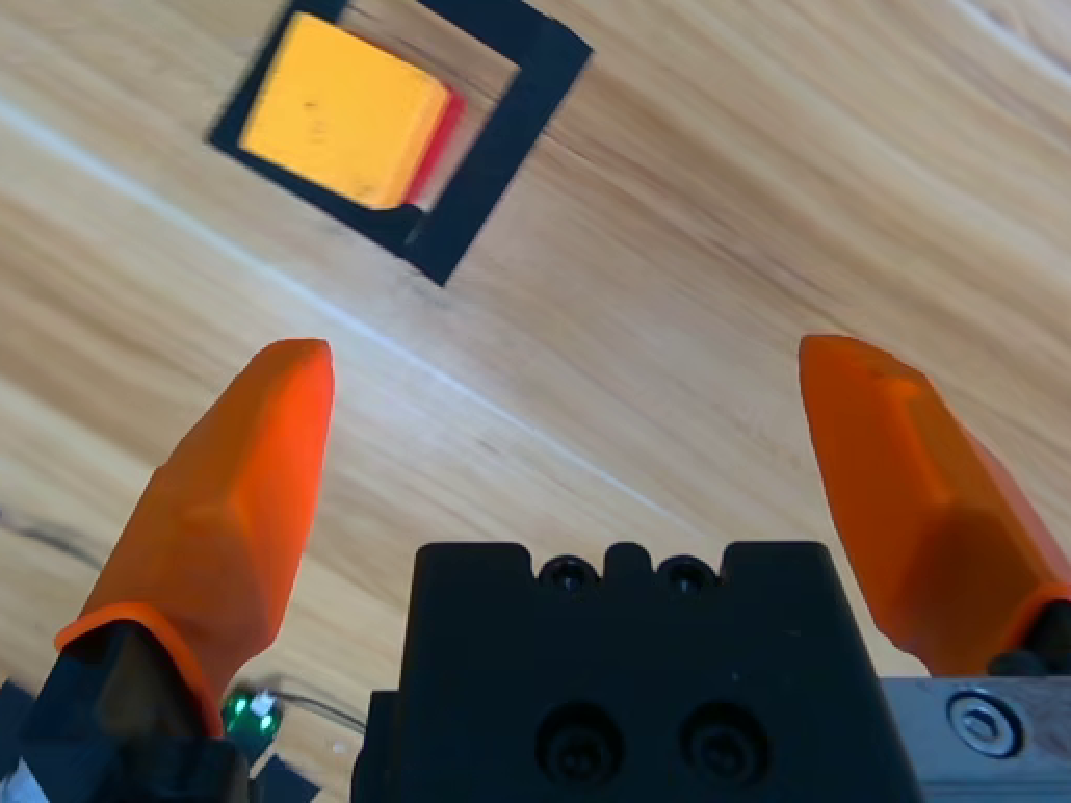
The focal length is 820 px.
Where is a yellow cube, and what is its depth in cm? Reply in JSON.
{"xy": [348, 115], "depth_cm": 21.5}
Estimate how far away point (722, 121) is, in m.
0.297
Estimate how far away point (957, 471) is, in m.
0.103
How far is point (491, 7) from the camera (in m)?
0.290
